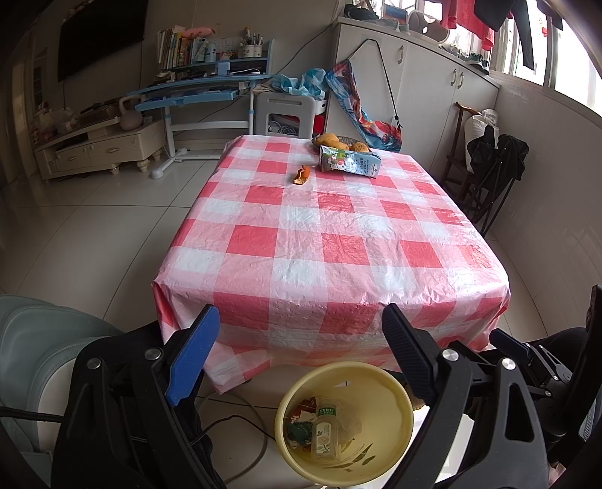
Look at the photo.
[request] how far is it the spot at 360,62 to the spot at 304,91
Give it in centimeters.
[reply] 37.6 cm
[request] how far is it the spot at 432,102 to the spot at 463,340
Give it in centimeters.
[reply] 141.2 cm
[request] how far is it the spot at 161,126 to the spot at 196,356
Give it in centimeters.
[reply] 170.9 cm
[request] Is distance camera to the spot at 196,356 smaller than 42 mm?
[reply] no
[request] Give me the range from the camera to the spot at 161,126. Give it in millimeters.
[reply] 1247 mm
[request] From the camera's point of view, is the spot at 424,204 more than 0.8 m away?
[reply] no
